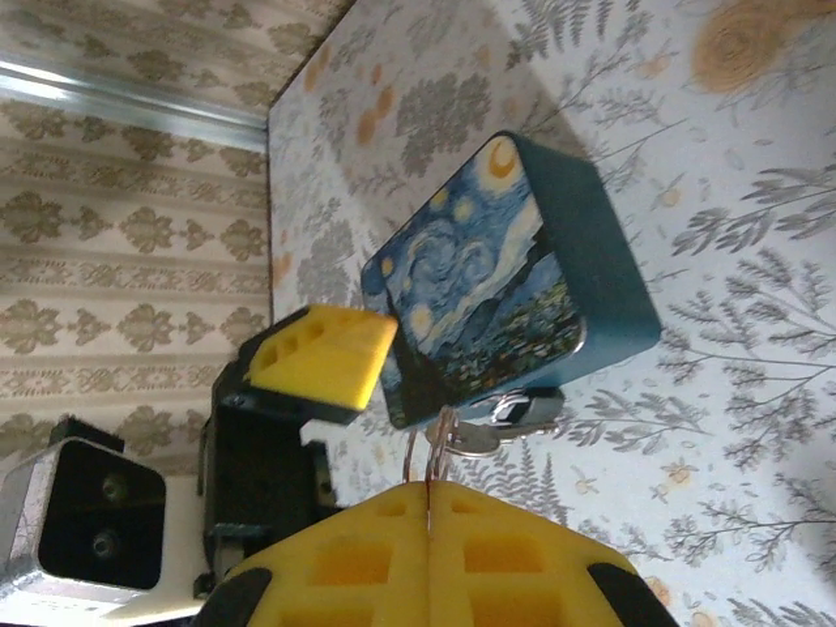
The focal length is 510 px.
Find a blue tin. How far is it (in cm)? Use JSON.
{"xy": [510, 281], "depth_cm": 26.7}
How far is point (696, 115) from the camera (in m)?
0.265
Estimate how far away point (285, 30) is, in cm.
63.0
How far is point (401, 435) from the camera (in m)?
0.475
